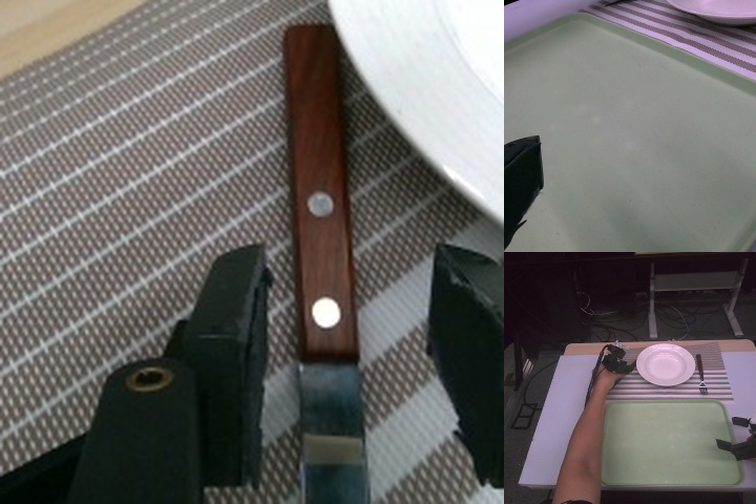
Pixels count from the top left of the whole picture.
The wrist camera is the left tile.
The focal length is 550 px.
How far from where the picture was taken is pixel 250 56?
0.164 meters

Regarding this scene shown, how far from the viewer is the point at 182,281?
13.5 centimetres

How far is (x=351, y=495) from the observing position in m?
0.106

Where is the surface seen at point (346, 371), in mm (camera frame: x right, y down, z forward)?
(21, 26, 117)

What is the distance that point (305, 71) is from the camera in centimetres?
14.9

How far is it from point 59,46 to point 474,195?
6.39 inches

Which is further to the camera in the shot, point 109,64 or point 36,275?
point 109,64

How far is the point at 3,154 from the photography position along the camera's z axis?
6.21 inches

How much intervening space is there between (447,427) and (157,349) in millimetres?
67

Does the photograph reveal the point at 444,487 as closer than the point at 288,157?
Yes

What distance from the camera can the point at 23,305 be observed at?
0.136m

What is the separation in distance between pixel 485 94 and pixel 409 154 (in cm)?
3.1

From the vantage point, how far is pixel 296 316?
12.7 cm

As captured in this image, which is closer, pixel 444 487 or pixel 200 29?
pixel 444 487

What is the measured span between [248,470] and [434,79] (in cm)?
8.7

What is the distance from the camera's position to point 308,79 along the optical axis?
14.8 cm

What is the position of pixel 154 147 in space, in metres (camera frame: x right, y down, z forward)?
(-0.026, -0.028, 0.152)
